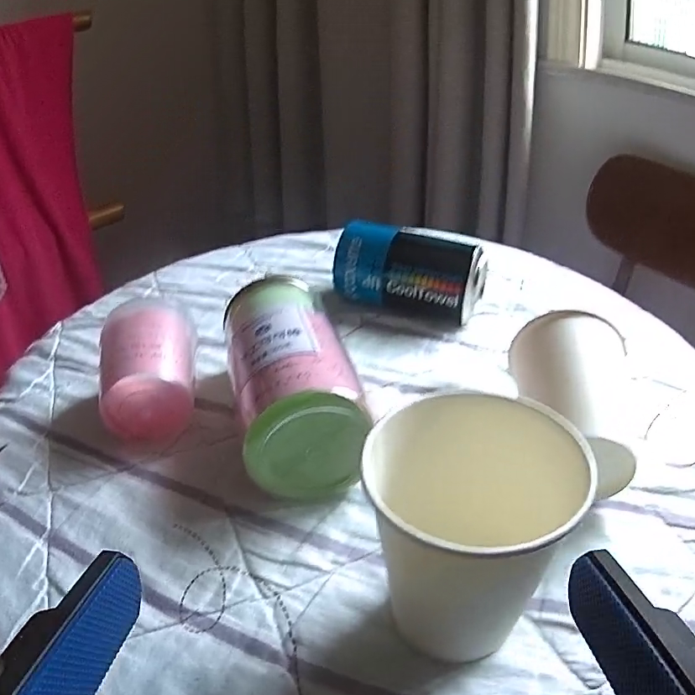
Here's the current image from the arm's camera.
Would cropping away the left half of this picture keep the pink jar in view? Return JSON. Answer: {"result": "no"}
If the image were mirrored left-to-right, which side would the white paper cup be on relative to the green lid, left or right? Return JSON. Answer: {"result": "left"}
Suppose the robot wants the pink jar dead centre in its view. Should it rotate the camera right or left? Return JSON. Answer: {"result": "left"}
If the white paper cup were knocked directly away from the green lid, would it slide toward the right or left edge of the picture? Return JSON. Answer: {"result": "right"}
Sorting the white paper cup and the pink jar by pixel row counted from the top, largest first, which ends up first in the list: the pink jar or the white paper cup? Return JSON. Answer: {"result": "the white paper cup"}
